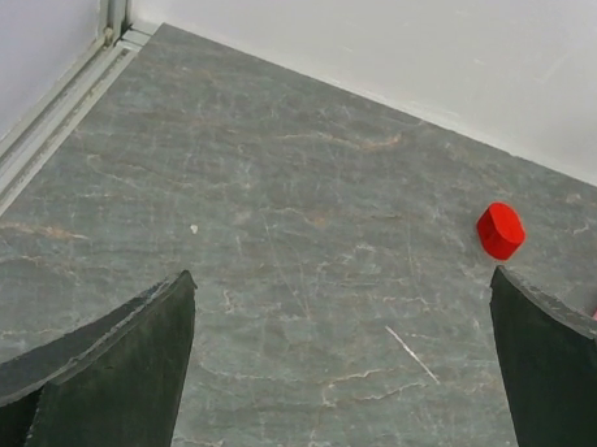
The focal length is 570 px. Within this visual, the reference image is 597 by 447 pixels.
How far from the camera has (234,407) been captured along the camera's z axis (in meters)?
0.432

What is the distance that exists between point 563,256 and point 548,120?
0.214 m

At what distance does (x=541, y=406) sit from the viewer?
4.20 inches

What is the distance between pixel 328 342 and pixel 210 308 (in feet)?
0.345

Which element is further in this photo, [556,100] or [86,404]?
[556,100]

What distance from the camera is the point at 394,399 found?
471 millimetres

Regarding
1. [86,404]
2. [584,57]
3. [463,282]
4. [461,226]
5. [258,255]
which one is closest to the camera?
[86,404]

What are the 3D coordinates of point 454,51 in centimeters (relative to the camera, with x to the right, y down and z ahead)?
(20.6, -22.7, 72.1)

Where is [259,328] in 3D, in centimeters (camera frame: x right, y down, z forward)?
(-3.2, 8.8, 48.3)

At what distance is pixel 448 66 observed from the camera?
0.737 meters

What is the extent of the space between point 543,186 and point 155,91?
52.2cm

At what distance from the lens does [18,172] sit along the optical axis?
53.5cm

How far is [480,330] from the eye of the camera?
547mm

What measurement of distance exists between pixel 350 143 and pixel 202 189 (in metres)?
0.211

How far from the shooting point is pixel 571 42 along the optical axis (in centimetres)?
68.3

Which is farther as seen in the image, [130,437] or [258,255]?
[258,255]

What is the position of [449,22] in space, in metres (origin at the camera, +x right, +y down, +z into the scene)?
(0.192, -0.256, 0.697)

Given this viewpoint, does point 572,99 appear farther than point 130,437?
Yes

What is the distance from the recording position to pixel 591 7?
0.651 meters

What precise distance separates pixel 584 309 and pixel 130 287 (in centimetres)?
48.1

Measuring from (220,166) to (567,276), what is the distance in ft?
1.378

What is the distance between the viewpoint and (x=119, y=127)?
0.600m

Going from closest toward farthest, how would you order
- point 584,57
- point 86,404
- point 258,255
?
point 86,404
point 258,255
point 584,57
